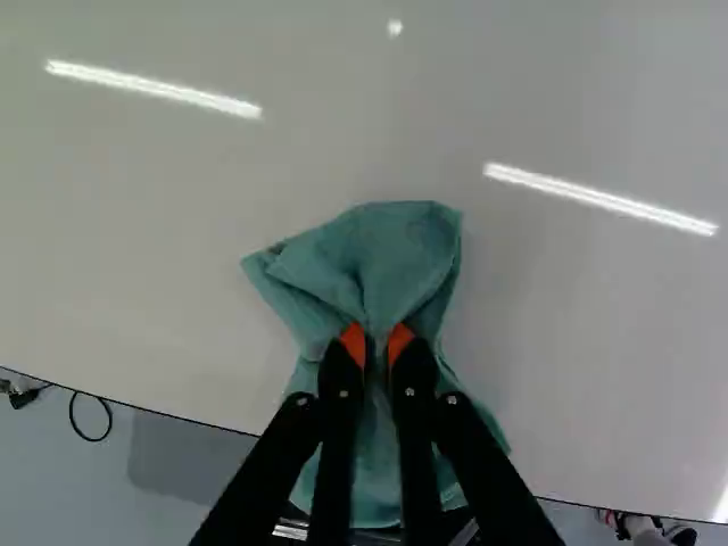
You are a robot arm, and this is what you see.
(1) Report the point-to-point distance between the green towel @ (393, 250) and the surface at (529, 484).
Solution: They're about 21.8 cm apart.
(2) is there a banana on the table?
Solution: no, there's no banana on the table.
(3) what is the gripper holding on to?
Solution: the gripper is pinching a piece of cloth.
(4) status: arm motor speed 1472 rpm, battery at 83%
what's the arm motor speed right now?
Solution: 1472 rpm
(5) Measure the straight-line distance from the surface at (613, 322) to the surface at (582, 99).
Solution: Approximately 16.9 cm.
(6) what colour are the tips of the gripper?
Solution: the gripper tips are orange.
